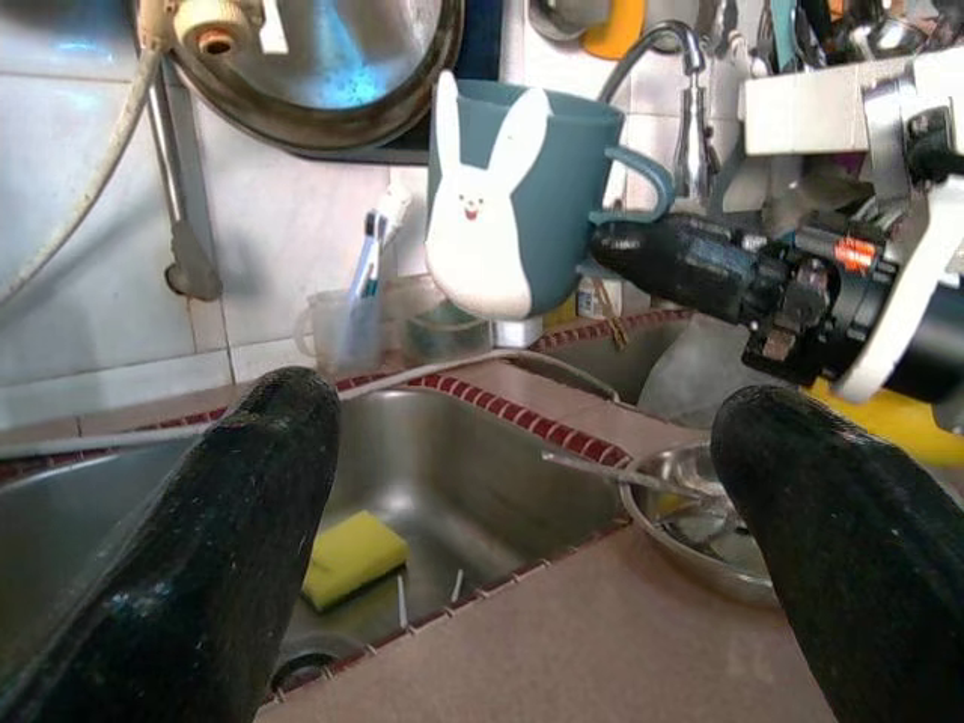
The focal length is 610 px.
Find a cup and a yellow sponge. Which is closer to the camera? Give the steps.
Cup: at (520, 157), depth: about 23.5 cm
Yellow sponge: at (353, 553), depth: about 54.7 cm
Compare the depths: 23.5 < 54.7
Closer: cup
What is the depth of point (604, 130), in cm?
23.6
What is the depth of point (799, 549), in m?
0.079
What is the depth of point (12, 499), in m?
0.431
